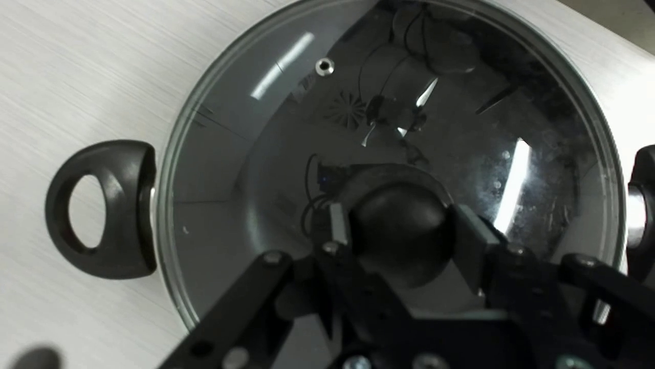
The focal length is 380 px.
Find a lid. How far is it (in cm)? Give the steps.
Location: (423, 86)
Edges: (161, 175), (600, 111)
Size in pixels = √((600 − 161)² + (175 − 111)²) = 444 px
Physical size ≈ 24.1 cm
Distance from the camera = focal length × physical size ÷ size in pixels = 380 × 24.1 ÷ 444 = 20.6 cm
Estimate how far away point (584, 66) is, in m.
0.30
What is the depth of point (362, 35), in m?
0.21
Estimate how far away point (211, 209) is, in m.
0.22
